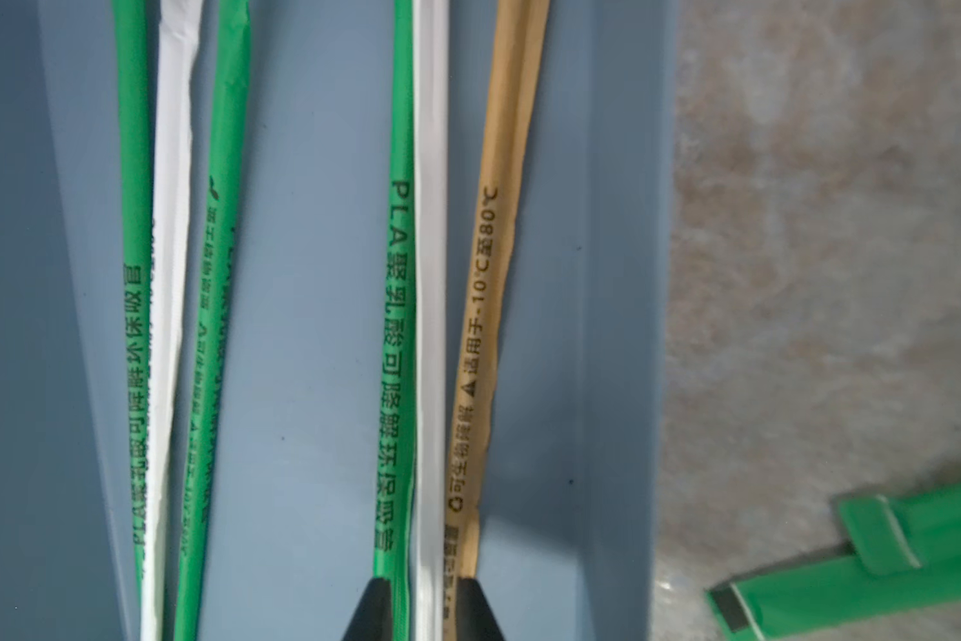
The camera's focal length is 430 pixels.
Input: Work out how the tool tip must move in its own frame to touch the green straw at (x=401, y=303). I need it in centimeters. Roughly is fine. Leave out the unit. Use signs: + is left and up and forward.
Output: [1, 5, 4]
Input: how far ahead along the gripper direction is the tan straw at (x=499, y=235)
I need it in centimeters. Roughly is fine. Leave out the unit.
Output: 4
Input: If the gripper were to line up with the tan straw at (x=499, y=235), would it shift left or right?
Output: right
